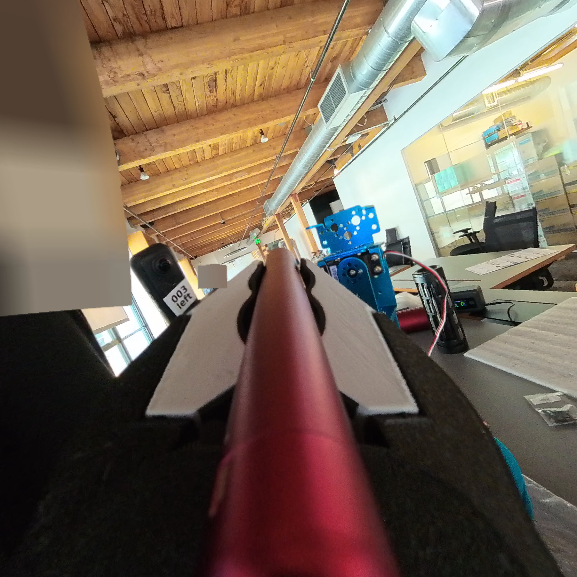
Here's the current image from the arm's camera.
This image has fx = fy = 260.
Prompt: Need depth of the spot at pixel (x=439, y=184) from the camera.
(A) 12.16 m
(B) 4.77 m
(C) 7.62 m
Response: B

Prompt: Need depth of the spot at pixel (x=150, y=96) from the camera.
(A) 5.50 m
(B) 2.67 m
Response: B

Prompt: Need depth of the spot at pixel (x=569, y=208) from the camera.
(A) 3.30 m
(B) 0.78 m
(C) 2.04 m
(D) 1.26 m
Response: A

